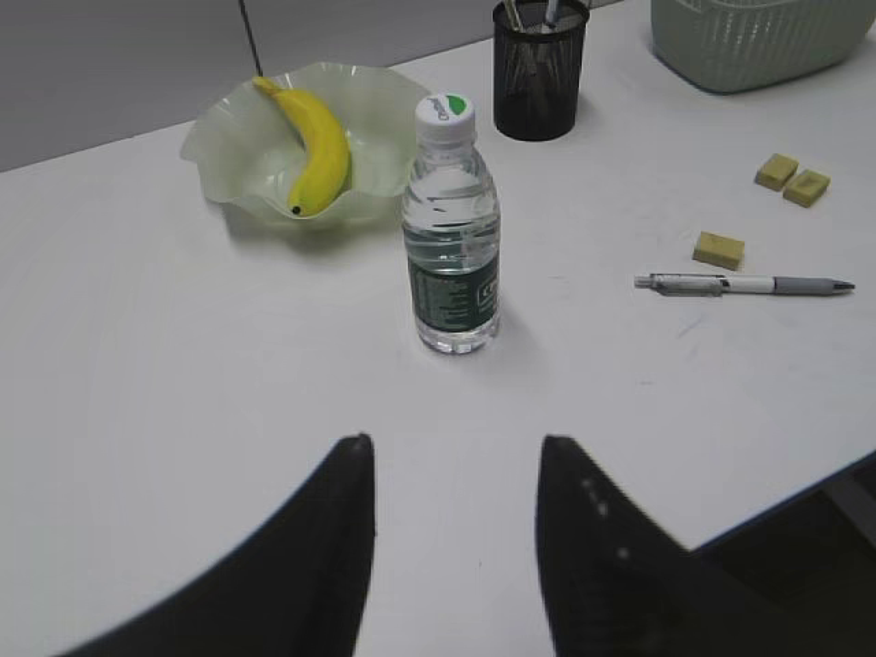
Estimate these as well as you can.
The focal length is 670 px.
Q1. To bring the pen holder near x=537, y=60 to the yellow eraser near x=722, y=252, is the motion to the right or to the left in the image?
A. right B. left
A1. A

Q2. If the bottle is the reference, is the pen holder near x=537, y=60 closer to the camera or farther away?
A. closer B. farther
A2. B

Q3. Using the pen holder near x=537, y=60 as the anchor, which vertical direction in the image is the yellow eraser? Pick up or down.
A. down B. up
A3. A

Q4. To reach the yellow eraser, which way would the bottle need to slide across the image, right or left?
A. left B. right
A4. B

